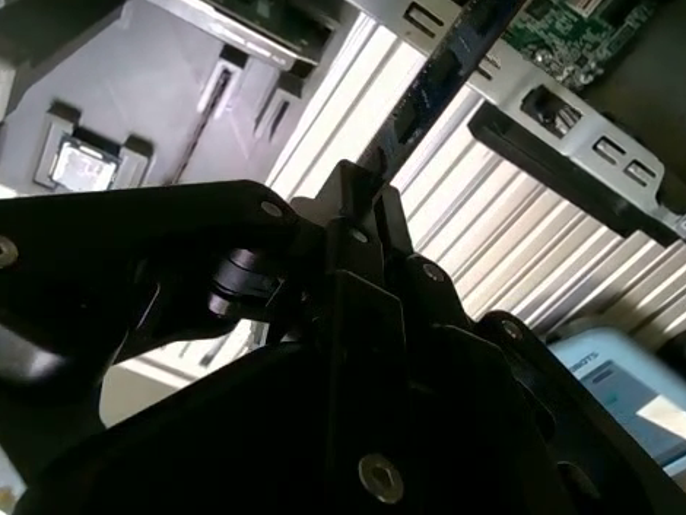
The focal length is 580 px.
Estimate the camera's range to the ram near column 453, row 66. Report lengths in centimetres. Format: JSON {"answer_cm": 13.9}
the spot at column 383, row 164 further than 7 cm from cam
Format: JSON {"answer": true}
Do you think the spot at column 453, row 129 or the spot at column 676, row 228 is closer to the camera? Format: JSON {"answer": "spot at column 676, row 228"}
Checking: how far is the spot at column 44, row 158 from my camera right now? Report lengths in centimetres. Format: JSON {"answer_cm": 34.7}
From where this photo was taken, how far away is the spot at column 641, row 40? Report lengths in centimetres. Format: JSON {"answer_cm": 31.1}
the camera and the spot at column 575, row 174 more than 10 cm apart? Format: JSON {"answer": true}
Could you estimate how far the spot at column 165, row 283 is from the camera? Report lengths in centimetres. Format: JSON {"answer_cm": 9.5}
